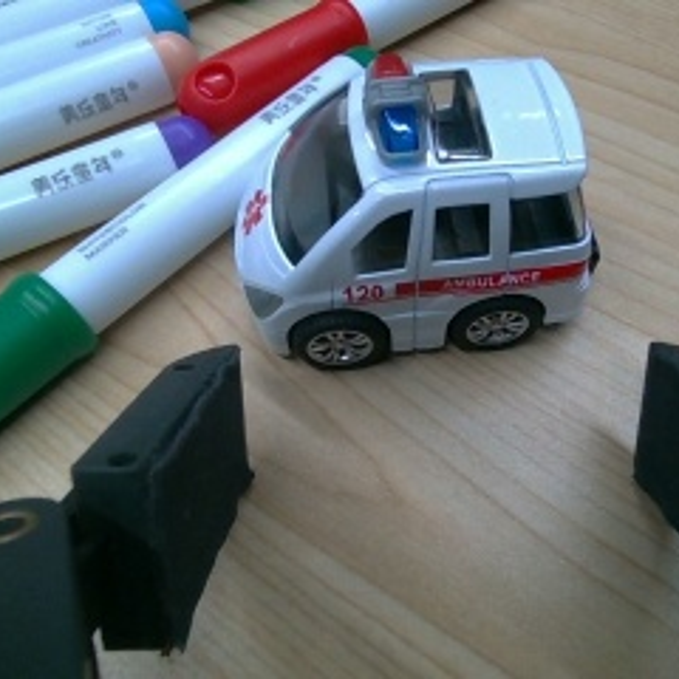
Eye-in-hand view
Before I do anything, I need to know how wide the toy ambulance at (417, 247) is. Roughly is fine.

Roughly 6 centimetres

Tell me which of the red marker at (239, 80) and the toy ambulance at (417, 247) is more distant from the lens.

The red marker

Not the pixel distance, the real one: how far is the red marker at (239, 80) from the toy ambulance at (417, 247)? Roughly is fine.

Roughly 7 centimetres

